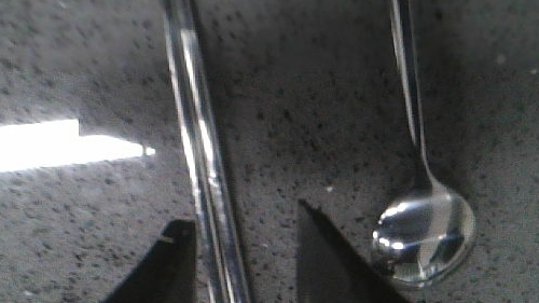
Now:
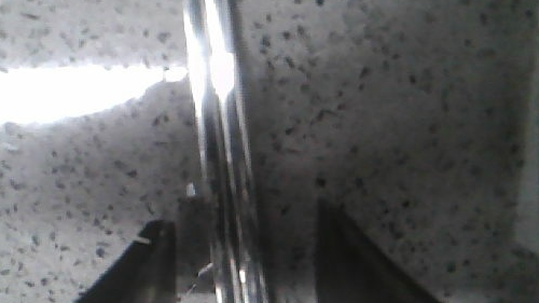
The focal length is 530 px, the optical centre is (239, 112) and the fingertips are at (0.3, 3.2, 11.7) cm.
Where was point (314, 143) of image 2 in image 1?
[253, 89]
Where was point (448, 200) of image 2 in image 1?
[347, 120]
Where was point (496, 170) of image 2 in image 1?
[376, 98]
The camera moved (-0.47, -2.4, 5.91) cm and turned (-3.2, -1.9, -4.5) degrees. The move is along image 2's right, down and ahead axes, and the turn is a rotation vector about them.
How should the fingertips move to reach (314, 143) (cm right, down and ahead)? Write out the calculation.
In image 1: (253, 89)
Lens distortion: small
With the camera's turn undone = (253, 89) rotated by (3.2, 1.9, 4.5) degrees = (274, 61)
Shift in y = 61 - 143 = -82 px
Pixels from centre = 61 - 112 = -51 px
Depth = (focal length · move down - pixels from centre · move ahead) / shift = (530 · (-2.4) - (-51) · 5.91) / (-82) = (-1272 - (-301.41)) / (-82) = -970.59 / (-82) = 11.8 cm
Right of the camera = (x - centre x) · depth / focal length = (314 - 239) · 11.8 / 530 = 1.7 cm
Down from the camera = (y - centre y) · depth / focal length = (143 - 112) · 11.8 / 530 = 0.7 cm
From the fingertips = (right, down, depth) - fingertips = (1.7, 0.7, 11.8) - (0.3, 3.2, 11.7) = (1.4, -2.5, 0.1) cm
Would the fingertips close on that exact spot? no
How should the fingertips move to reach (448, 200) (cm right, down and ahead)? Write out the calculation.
In image 1: (347, 120)
Lens distortion: small
With the camera's turn undone = (347, 120) rotated by (3.2, 1.9, 4.5) degrees = (366, 100)
Shift in y = 100 - 200 = -100 px
Pixels from centre = 100 - 112 = -12 px
Depth = (focal length · move down - pixels from centre · move ahead) / shift = (530 · (-2.4) - (-12) · 5.91) / (-100) = (-1272 - (-70.92)) / (-100) = -1201.08 / (-100) = 12.0 cm
Right of the camera = (x - centre x) · depth / focal length = (448 - 239) · 12.0 / 530 = 4.7 cm
Down from the camera = (y - centre y) · depth / focal length = (200 - 112) · 12.0 / 530 = 2.0 cm
From the fingertips = (right, down, depth) - fingertips = (4.7, 2.0, 12.0) - (0.3, 3.2, 11.7) = (4.4, -1.2, 0.3) cm
Would the fingertips close on that exact spot? maybe
